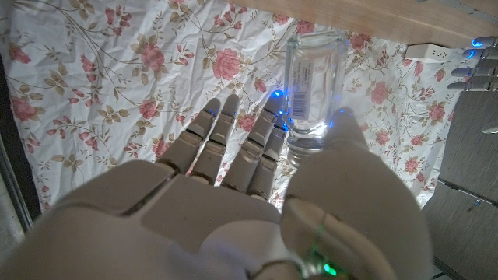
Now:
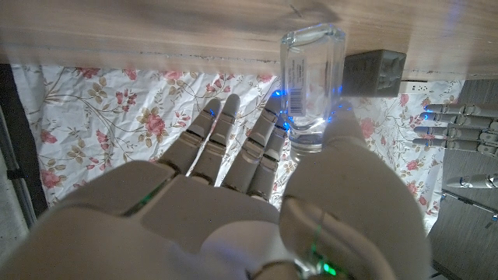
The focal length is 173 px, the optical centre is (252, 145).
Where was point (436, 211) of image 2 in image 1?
[433, 187]
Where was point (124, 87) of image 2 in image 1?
[116, 3]
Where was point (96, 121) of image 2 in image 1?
[80, 43]
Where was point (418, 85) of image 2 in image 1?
[438, 51]
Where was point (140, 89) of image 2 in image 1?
[136, 9]
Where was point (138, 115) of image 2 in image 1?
[132, 42]
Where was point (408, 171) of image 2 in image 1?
[412, 146]
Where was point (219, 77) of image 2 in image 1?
[230, 9]
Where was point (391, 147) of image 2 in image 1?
[399, 119]
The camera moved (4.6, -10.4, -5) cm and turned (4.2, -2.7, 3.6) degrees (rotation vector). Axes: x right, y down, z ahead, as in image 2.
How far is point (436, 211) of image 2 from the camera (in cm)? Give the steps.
Same point in image 1: (433, 187)
Lens distortion: small, but non-square pixels can throw off triangulation
Depth ≈ 87.6 cm
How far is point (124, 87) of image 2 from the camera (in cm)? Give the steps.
Same point in image 1: (116, 3)
Lens distortion: small, but non-square pixels can throw off triangulation
Depth ≈ 49.1 cm
